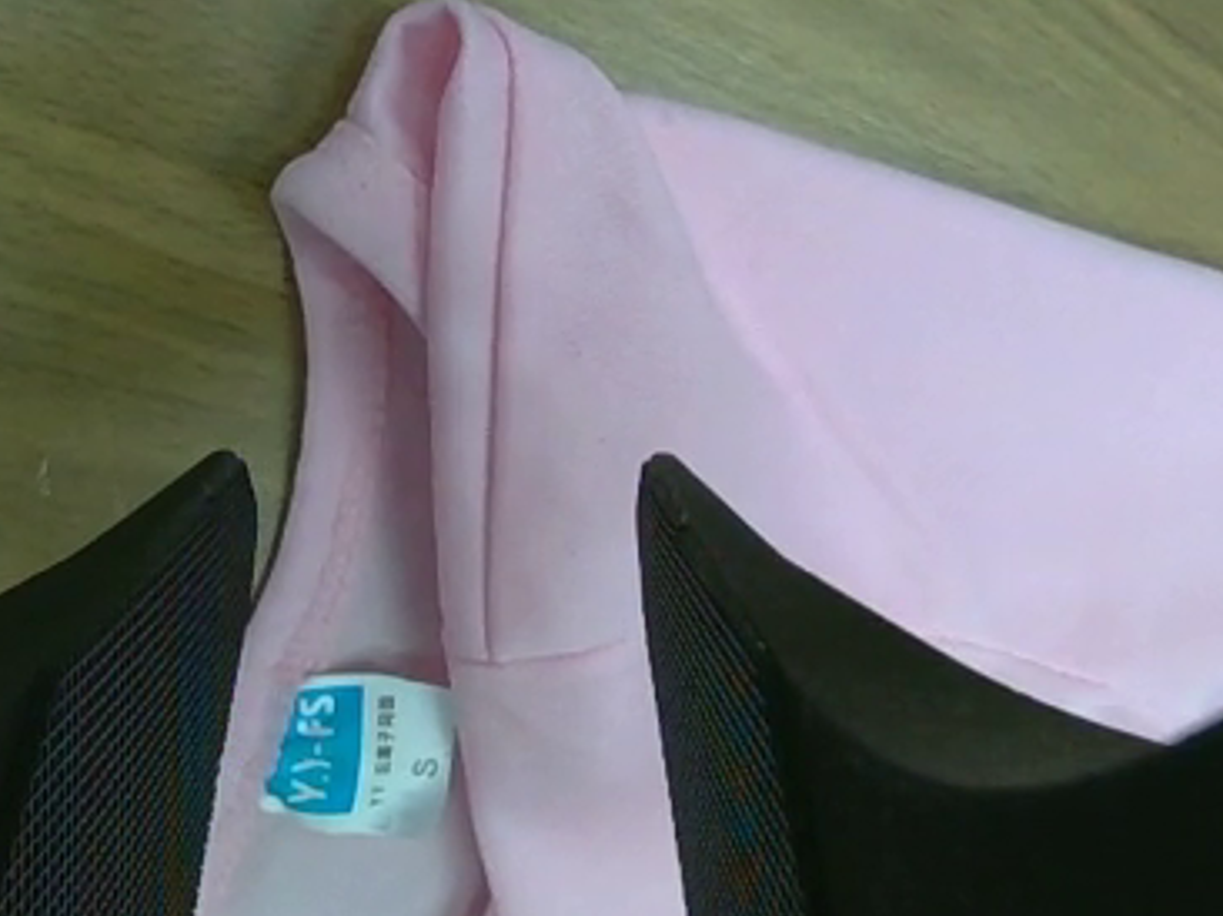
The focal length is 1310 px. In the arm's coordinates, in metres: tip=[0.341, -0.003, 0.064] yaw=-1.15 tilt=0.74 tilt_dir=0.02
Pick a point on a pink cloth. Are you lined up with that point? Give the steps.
Pink cloth: at (1171, 489)
Where the gripper would land, going straight down: (342, 383)
Gap right in the picture ≈ 0.161 m
Gap up in the picture ≈ -0.036 m
Picture right, in the arm's axes = (cos(yaw), sin(yaw)) = (cos(-1.15), sin(-1.15)) = (0.408, -0.913)
Picture up, in the arm's axes = (-sin(yaw), cos(yaw)) = (0.913, 0.408)
Move = gap right × picture right + gap up × picture up = 0.161 × (0.408, -0.913) + (-0.036) × (0.913, 0.408) = (0.033, -0.162) m
Target = tip + move = (0.341, -0.003) + (0.033, -0.162) = (0.374, -0.165) m
Distance to move = √(0.033² + (-0.162)²) = 0.165 m
Lined up (within 0.02 m)? 0.165 ≥ 0.02, so no
